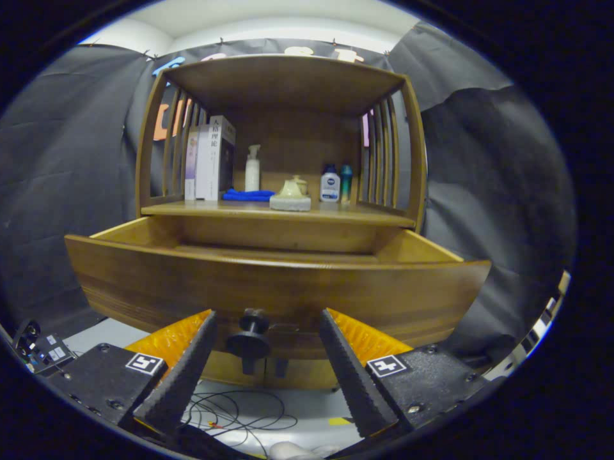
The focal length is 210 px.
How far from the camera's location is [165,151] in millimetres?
375

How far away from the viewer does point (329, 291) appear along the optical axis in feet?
0.460

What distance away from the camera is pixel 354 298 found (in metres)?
0.144

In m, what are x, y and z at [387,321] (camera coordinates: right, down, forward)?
(0.072, 0.088, 0.155)

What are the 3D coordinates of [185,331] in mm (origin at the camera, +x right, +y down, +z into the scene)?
(-71, 71, 96)

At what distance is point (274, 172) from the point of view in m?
0.655

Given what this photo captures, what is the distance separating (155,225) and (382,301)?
392 mm

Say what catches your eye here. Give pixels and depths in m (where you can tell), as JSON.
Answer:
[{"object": "countertop", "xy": [217, 209], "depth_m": 0.334}, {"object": "wooden cabinet", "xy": [281, 82], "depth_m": 0.407}, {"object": "blue cap", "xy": [330, 184], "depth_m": 0.647}, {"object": "white pump bottle", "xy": [252, 167], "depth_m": 0.600}, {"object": "dark round knob", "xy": [251, 338]}, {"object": "folded blue cloth", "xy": [248, 195], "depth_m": 0.519}]

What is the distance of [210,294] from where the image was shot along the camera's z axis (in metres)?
0.133

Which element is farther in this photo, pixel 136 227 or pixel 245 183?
pixel 245 183

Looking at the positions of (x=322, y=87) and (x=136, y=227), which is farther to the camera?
(x=322, y=87)

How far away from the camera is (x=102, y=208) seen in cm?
73.6

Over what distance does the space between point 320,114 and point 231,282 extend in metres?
0.714

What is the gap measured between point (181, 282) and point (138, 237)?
0.227m

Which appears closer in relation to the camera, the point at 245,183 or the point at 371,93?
the point at 371,93

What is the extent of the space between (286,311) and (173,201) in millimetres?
459

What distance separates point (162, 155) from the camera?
878 mm

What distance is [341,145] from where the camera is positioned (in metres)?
0.657
